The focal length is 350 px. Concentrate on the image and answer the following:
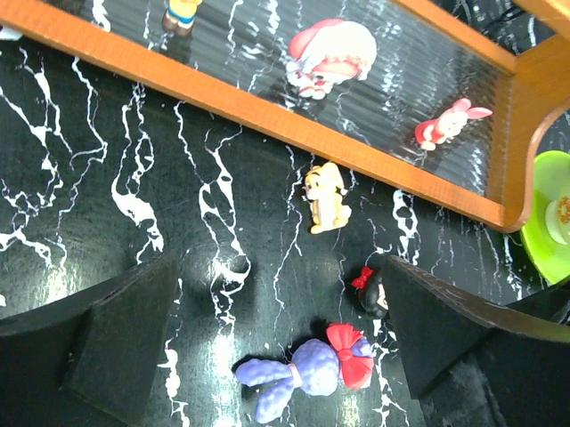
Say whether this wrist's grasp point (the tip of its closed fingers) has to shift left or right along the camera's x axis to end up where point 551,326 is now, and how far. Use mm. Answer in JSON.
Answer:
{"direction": "right", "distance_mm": 60}

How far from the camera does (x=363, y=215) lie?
28.7 cm

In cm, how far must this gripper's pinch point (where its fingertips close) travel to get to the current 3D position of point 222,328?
10.8

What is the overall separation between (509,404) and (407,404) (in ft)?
0.802

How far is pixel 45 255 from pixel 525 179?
37.6cm

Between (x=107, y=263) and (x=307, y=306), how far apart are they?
0.139 metres

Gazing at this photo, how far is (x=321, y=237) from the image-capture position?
270mm

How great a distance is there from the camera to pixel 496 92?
1.205 ft

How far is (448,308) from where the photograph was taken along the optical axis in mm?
90

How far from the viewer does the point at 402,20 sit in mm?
333

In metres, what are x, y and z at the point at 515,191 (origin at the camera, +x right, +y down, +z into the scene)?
(0.210, -0.023, 0.315)

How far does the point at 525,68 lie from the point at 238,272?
35.3cm

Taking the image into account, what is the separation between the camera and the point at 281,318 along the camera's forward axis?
248 mm

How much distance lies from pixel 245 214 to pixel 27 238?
0.131 metres

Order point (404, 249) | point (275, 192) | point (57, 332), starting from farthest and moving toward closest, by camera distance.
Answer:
point (404, 249), point (275, 192), point (57, 332)

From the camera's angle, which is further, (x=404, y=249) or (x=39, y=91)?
(x=404, y=249)

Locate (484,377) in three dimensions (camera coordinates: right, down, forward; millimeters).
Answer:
(43, 35, 75)

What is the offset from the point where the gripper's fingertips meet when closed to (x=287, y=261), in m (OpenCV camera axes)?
(0.003, 0.014, 0.107)

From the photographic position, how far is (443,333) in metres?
0.093

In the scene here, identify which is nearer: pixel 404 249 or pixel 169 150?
pixel 169 150

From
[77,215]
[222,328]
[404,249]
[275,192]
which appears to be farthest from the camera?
[404,249]

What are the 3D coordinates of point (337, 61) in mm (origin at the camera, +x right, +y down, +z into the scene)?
(32, -97, 216)

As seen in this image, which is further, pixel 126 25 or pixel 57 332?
pixel 126 25

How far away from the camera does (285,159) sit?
0.879 feet

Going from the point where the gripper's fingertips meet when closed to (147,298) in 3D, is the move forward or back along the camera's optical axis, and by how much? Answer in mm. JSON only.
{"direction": "back", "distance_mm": 36}

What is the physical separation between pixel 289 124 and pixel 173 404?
0.199 metres

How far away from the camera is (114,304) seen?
90mm
